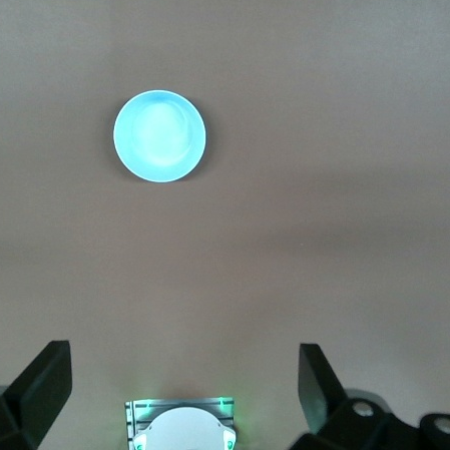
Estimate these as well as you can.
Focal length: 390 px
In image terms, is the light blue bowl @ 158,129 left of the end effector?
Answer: yes
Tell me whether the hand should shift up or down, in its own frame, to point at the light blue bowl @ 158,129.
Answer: Shift up.
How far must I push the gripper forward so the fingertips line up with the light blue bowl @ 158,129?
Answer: 0.399 m along the approach axis.
